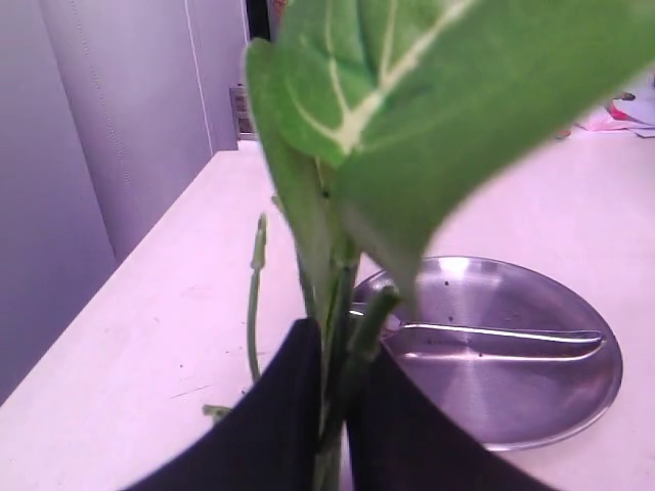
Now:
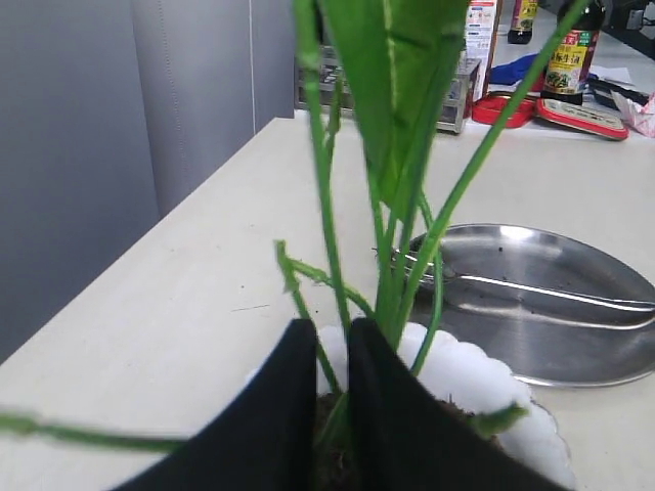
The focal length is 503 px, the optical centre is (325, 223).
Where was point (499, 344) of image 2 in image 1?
[451, 398]
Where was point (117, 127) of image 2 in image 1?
[54, 180]
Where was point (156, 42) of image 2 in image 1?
[87, 84]
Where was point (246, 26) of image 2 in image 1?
[185, 50]
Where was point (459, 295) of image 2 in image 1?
[406, 342]
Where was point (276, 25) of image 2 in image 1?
[218, 43]
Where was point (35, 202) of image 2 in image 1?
out of view
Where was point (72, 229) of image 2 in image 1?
[18, 295]
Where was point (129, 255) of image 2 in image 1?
[60, 342]
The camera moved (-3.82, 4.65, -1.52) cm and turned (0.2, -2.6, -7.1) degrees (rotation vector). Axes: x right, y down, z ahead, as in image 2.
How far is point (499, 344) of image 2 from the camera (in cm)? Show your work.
In image 1: (451, 398)
Lens distortion: small
Without the rotation = (451, 398) rotated by (-0.2, 2.6, 7.1) degrees = (453, 418)
Shift in y = 418 - 344 = 74 px
Pixels from centre = 418 - 223 = 195 px
Depth = (focal length * move down - pixels from centre * move ahead) / shift = (503 * 4.65 - 195 * (-1.52)) / 74 = (2338.95 - (-296.4)) / 74 = 2635.35 / 74 = 35.6 cm
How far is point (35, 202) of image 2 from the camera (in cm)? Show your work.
In image 1: out of view, so can't triangulate
Depth by eye ~ 73.5 cm
